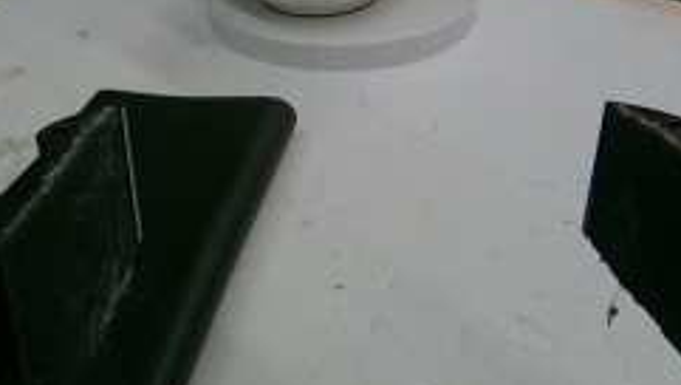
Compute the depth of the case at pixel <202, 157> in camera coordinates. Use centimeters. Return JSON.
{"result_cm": 23.7}
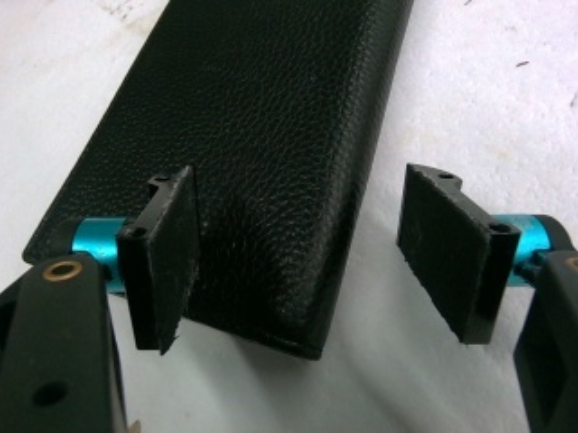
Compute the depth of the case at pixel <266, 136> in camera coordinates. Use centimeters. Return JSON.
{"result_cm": 11.3}
